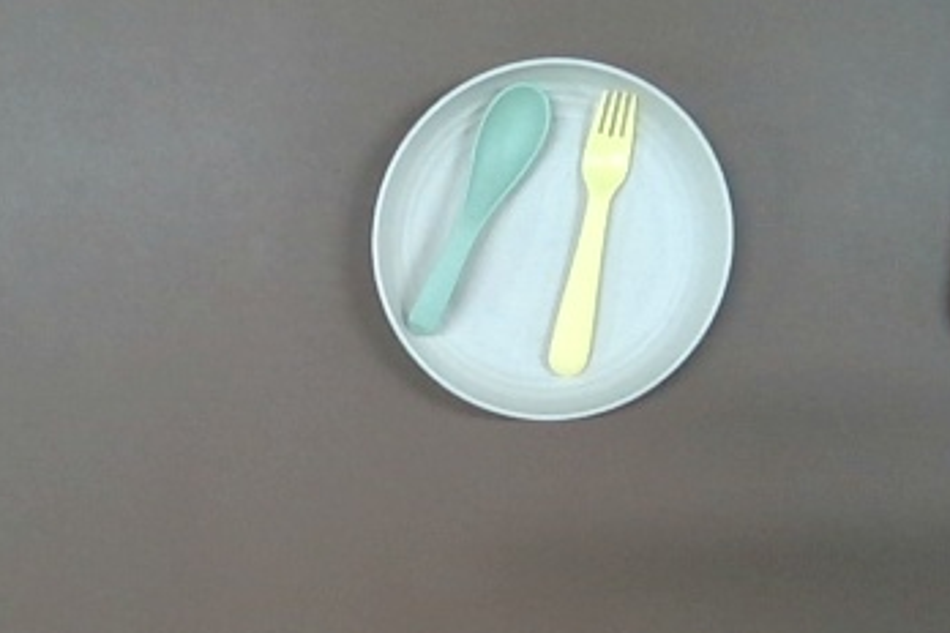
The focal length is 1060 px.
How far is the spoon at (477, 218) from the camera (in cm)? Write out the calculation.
Actual span ≈ 14.6 cm
Edge pixels: (432, 332), (530, 88)
Apparent span = sqrt((530 - 432)^2 + (332 - 88)^2) = 263 px
Depth = focal length * actual span / apparent span = 1060 * 14.6 / 263 = 58.8 cm
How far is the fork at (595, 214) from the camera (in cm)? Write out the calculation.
Actual span ≈ 16.2 cm
Edge pixels: (563, 375), (620, 92)
Apparent span = sqrt((620 - 563)^2 + (375 - 92)^2) = 289 px
Depth = focal length * actual span / apparent span = 1060 * 16.2 / 289 = 59.4 cm
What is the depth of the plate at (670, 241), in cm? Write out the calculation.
Actual span ≈ 20.3 cm
Edge pixels: (552, 58), (552, 418)
Apparent span = 418 - 58 = 360 px
Depth = focal length * actual span / apparent span = 1060 * 20.3 / 360 = 59.8 cm
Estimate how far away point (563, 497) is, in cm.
63.3
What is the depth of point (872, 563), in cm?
62.9
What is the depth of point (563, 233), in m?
0.608
